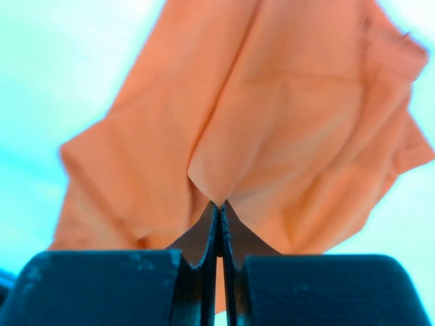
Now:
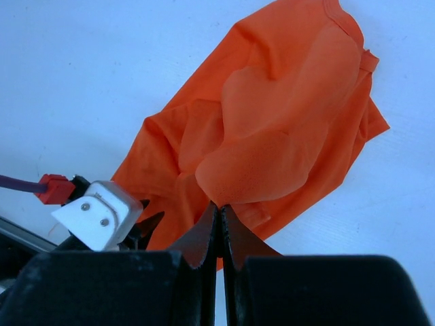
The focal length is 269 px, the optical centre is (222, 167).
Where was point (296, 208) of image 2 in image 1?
hidden
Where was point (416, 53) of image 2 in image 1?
out of view
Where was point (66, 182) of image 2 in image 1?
moved
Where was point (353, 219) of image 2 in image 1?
hidden
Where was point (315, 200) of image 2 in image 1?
hidden
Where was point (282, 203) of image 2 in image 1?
hidden
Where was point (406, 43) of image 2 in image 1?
out of view
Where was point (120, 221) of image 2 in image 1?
out of view
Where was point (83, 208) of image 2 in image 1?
out of view
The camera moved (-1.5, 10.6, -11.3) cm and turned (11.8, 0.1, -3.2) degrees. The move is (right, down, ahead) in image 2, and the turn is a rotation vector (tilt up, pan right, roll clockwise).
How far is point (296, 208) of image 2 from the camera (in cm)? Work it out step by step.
Match in image 1: hidden, so can't triangulate
Depth by eye ≈ 36.0 cm
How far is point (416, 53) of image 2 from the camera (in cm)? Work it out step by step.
Match in image 1: out of view, so can't triangulate
Depth by eye ≈ 31.6 cm
